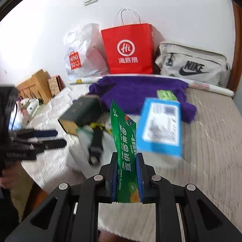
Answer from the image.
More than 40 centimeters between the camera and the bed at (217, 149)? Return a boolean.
false

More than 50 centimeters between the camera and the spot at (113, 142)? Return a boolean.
false

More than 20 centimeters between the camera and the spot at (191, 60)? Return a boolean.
true

